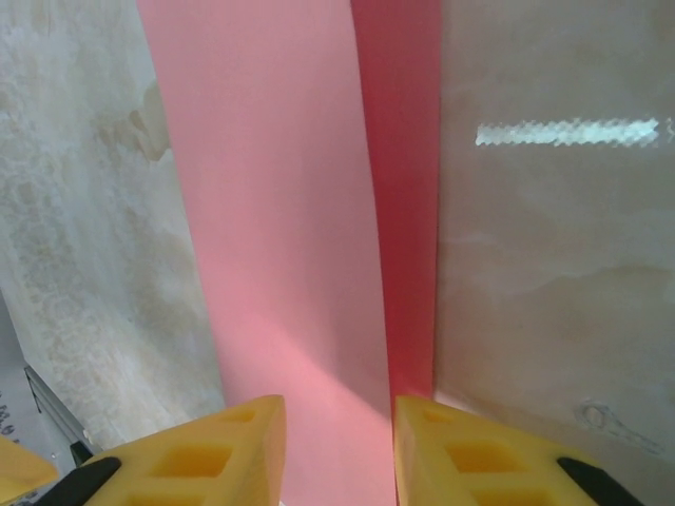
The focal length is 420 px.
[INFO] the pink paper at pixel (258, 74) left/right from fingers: Left: 2.1 centimetres
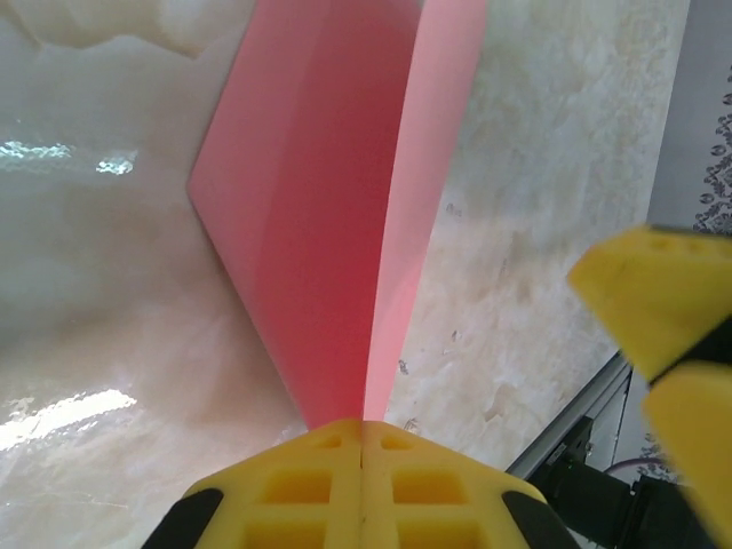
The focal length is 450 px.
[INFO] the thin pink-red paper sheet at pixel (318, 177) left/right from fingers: Left: 1.0 centimetres
